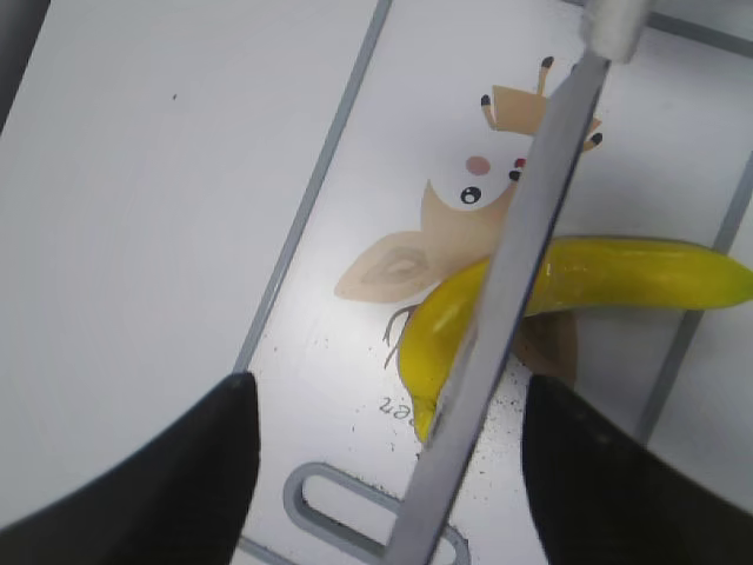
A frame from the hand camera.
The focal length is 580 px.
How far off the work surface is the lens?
Approximately 12.8 inches

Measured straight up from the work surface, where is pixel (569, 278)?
Approximately 1.5 inches

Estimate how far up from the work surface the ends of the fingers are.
Approximately 8.1 inches

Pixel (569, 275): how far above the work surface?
Approximately 1.5 inches

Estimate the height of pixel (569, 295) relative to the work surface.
Approximately 1.4 inches

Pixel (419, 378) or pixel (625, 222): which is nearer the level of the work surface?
Pixel (625, 222)

